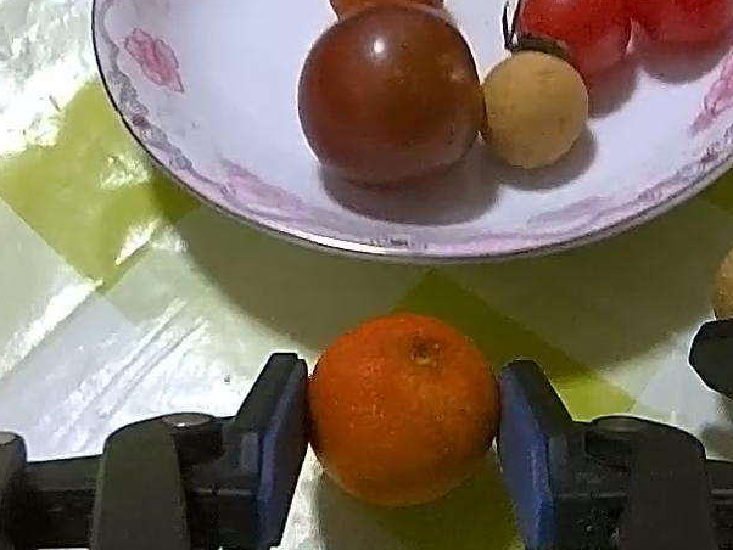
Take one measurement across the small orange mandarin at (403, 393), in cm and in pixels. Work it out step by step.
Physical span ~ 3.2 cm
Endpoints: (394, 314), (416, 505)
Span in pixels = sqrt((416 - 394)**2 + (505 - 314)**2) = 192 px
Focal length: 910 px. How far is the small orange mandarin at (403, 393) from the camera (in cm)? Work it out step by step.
Depth = focal length * physical span / span in pixels = 910 * 3.2 / 192 = 15.2 cm
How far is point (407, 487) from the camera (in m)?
0.138
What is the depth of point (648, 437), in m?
0.108
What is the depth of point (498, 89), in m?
0.205
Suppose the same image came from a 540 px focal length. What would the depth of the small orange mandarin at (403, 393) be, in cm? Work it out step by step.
Depth = focal length * physical span / span in pixels = 540 * 3.2 / 192 = 9.0 cm
